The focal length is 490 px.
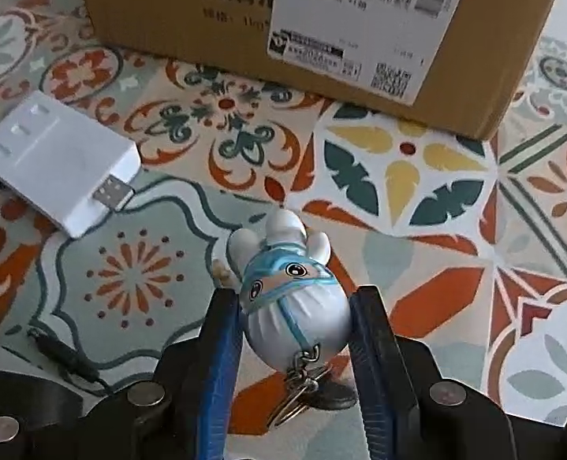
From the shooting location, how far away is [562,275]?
188mm

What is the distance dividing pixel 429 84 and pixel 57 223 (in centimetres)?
17.2

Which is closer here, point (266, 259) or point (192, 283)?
point (266, 259)

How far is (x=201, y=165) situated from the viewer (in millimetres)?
217

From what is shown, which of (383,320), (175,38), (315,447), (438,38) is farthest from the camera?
(175,38)

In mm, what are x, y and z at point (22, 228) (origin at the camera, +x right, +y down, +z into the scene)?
(-117, 2, 197)

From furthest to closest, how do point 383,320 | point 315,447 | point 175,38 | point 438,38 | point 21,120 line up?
point 175,38 > point 21,120 > point 438,38 > point 315,447 > point 383,320

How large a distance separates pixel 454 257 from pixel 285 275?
0.109 meters

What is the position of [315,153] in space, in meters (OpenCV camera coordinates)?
(0.015, -0.035, 0.222)

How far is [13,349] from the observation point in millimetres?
167

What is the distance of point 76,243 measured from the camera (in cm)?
19.4

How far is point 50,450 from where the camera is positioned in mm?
69

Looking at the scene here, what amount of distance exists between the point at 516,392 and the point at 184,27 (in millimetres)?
227

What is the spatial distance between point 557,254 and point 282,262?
5.77 inches

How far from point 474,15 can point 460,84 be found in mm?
38

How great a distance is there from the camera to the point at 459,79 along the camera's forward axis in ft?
0.649

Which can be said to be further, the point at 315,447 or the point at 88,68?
the point at 88,68

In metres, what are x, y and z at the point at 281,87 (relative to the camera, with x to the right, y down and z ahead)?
(-0.001, -0.074, 0.245)

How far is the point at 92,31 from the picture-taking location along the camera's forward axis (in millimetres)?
257

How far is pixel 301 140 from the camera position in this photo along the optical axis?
0.226 metres

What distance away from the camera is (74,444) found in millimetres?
70

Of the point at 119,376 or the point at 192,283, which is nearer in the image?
the point at 119,376

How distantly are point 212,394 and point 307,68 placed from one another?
0.182 metres
